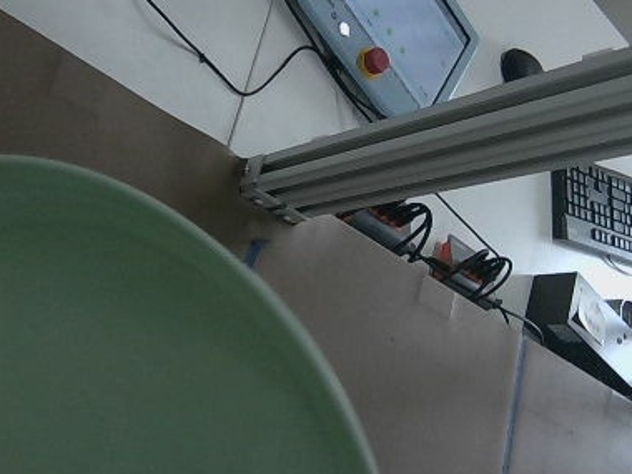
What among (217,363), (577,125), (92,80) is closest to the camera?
(217,363)

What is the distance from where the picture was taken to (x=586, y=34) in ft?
4.350

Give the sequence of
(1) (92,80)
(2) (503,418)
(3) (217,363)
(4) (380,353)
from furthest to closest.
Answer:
(2) (503,418) > (4) (380,353) > (1) (92,80) > (3) (217,363)

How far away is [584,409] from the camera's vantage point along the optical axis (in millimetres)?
977

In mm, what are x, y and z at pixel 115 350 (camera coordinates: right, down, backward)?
(-50, 28, -197)

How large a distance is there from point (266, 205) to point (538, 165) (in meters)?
0.241

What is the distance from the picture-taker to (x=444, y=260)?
955 mm

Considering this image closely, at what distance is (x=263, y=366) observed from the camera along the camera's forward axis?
0.200 m

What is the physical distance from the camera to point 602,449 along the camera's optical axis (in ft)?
3.264

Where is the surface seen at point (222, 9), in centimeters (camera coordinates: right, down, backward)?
(-9.7, -23.4, -78.8)

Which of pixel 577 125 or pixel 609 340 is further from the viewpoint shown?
pixel 609 340

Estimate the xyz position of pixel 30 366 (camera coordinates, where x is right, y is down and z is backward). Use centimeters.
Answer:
(-7.2, 3.3, -19.9)

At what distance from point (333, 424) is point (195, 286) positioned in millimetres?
49

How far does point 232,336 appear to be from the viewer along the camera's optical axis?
199 millimetres

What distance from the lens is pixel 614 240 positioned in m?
1.266

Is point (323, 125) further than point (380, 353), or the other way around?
point (323, 125)

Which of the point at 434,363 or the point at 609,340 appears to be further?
the point at 609,340

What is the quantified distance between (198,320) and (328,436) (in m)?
0.044

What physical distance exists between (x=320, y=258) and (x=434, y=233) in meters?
0.306

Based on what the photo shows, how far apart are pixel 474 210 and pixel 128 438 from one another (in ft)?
2.919

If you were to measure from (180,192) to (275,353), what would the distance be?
0.418m

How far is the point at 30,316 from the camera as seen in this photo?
0.655 ft

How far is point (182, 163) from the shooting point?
0.605m
